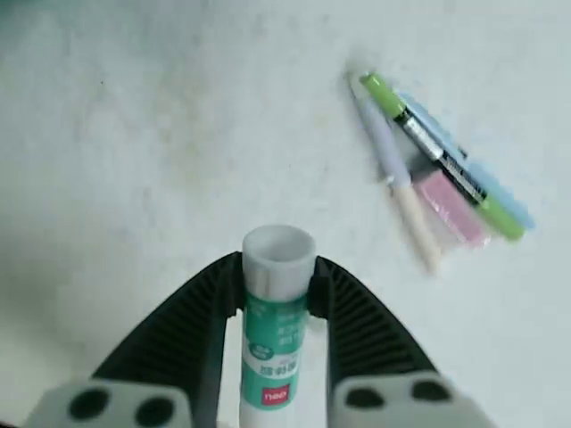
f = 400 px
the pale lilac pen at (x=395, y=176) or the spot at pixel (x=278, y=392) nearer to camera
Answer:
The spot at pixel (x=278, y=392)
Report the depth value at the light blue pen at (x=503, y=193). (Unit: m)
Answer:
About 0.244 meters
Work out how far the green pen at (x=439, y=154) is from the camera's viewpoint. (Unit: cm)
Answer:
About 23.1 centimeters
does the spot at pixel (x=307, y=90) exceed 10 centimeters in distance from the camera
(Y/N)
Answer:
Y
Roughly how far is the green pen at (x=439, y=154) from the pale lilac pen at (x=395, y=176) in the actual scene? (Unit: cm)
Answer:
About 2.7 centimeters
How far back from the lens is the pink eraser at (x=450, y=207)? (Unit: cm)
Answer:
About 24.5 centimeters
